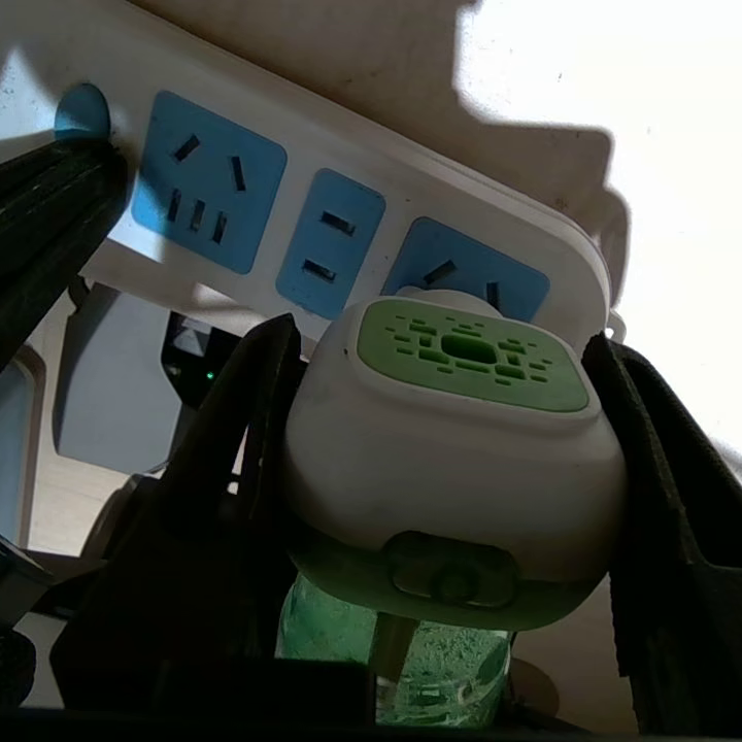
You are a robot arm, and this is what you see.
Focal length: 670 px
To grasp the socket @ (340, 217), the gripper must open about two centimetres.
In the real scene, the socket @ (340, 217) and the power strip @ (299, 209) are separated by one centimetre, point to point.
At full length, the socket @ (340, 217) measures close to four centimetres.
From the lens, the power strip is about eighteen centimetres away.
